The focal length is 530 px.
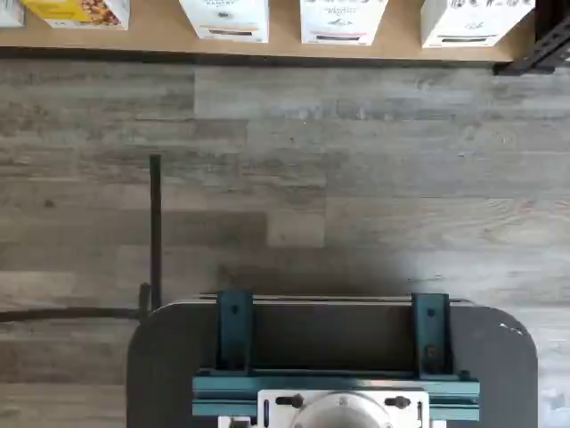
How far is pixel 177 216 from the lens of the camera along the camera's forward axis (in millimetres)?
996

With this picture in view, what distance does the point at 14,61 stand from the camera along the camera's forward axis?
3.305 feet

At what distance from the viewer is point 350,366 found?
2.179ft

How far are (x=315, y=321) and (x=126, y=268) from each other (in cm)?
47.1

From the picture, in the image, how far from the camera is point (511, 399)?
66.3cm

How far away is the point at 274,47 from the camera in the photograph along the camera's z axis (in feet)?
3.035

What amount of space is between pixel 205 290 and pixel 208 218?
13.2cm

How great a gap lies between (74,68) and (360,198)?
0.583 meters

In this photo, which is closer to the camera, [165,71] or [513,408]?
[513,408]

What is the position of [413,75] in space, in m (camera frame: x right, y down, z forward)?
(0.222, -0.272, 0.990)

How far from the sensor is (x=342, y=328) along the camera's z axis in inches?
26.20

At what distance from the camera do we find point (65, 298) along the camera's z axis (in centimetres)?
100.0

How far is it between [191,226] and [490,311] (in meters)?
0.553

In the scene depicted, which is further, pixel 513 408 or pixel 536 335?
pixel 536 335

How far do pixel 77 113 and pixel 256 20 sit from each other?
1.314 ft

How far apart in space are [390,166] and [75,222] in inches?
23.32

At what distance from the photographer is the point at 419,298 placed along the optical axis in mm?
634

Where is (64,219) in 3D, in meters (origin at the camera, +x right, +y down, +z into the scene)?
(-0.423, -0.007, 1.002)

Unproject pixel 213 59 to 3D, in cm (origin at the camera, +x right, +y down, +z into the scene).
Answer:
(-14.3, -29.5, 96.8)

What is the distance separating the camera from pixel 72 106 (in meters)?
1.004
